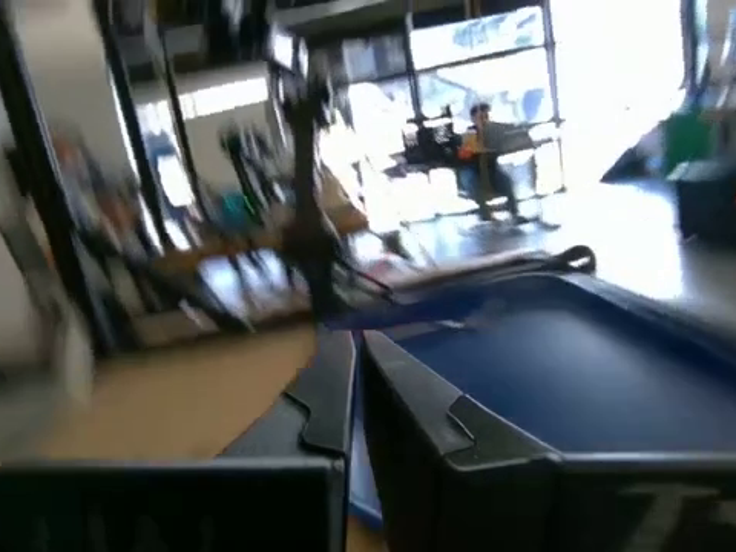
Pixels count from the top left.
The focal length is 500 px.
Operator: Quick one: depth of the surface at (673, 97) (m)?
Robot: Approx. 4.57 m.
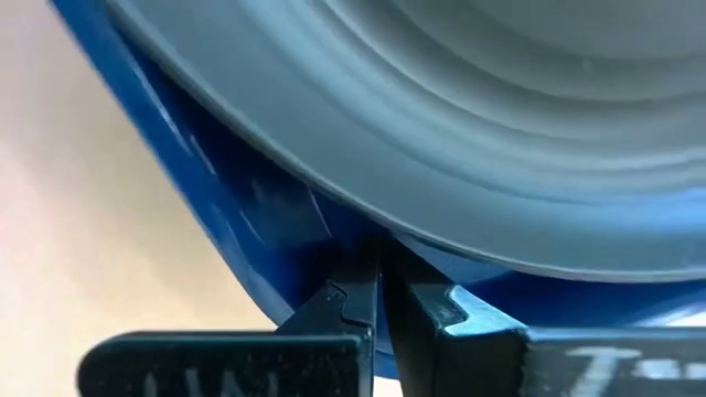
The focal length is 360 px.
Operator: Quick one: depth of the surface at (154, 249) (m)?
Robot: Approx. 0.11 m.
